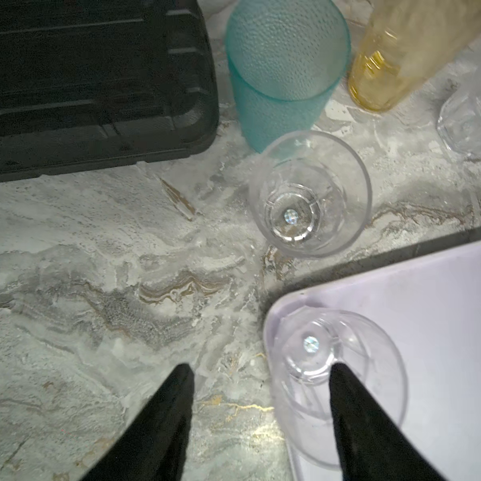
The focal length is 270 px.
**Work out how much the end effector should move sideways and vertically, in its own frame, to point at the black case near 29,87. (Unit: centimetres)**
The sideways and vertical offset from the gripper's axis to the black case near 29,87 is 18 cm left and 8 cm up.

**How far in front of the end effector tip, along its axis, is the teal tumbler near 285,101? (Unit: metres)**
Around 0.11 m forward.

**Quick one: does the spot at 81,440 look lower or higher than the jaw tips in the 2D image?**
In the 2D image, the spot at 81,440 appears lower than the jaw tips.

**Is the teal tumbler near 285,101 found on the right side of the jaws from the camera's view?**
Yes.

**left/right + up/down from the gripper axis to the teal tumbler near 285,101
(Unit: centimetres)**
It's 1 cm right and 8 cm up in the gripper's frame.

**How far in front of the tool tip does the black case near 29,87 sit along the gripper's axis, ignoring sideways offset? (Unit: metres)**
0.17 m.

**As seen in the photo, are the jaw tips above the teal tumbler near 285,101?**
No.

